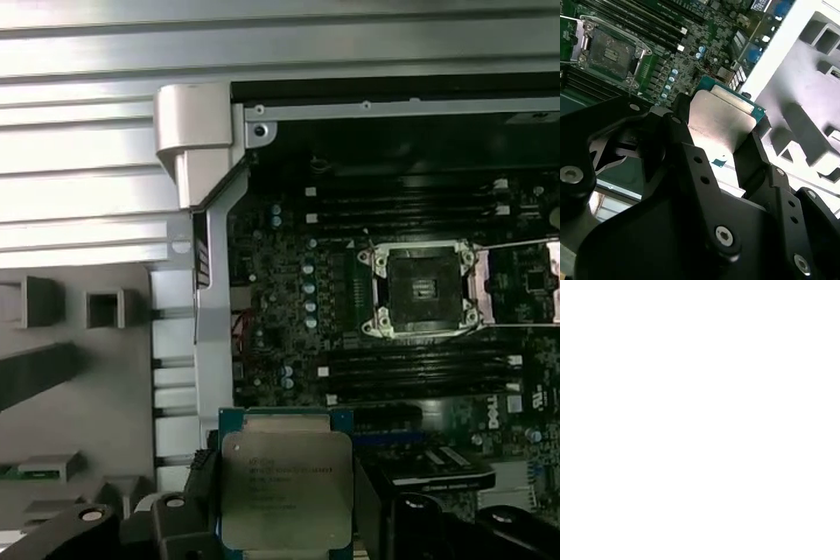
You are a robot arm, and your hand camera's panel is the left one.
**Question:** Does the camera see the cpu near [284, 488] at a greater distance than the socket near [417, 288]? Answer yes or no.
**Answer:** no

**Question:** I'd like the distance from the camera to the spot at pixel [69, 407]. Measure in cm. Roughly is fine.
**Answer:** about 36 cm

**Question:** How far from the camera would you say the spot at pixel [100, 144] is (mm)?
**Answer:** about 373 mm

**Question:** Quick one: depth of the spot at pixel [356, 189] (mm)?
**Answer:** about 367 mm

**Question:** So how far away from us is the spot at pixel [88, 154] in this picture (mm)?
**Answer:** about 372 mm

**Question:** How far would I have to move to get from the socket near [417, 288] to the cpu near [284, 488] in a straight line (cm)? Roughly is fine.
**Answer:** about 25 cm

